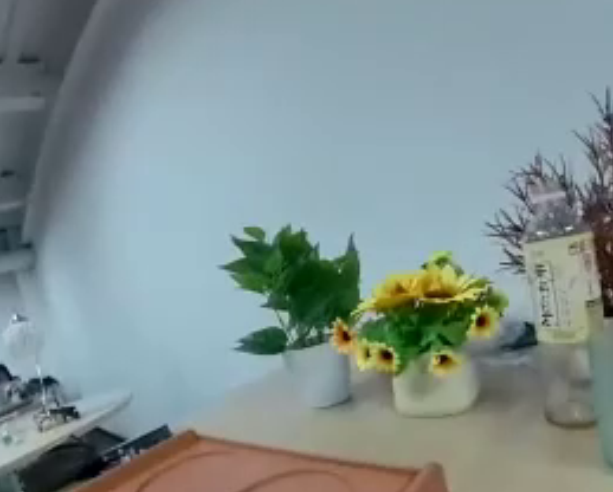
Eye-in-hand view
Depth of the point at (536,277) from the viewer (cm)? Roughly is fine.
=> About 27 centimeters.
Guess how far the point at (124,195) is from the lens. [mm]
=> It's roughly 1851 millimeters from the lens.
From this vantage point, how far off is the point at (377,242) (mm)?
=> About 911 millimeters from the camera.
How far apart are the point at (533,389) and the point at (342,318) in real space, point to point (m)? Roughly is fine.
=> roughly 0.27 meters
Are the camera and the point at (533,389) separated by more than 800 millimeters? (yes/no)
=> No
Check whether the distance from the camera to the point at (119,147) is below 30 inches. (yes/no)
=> No
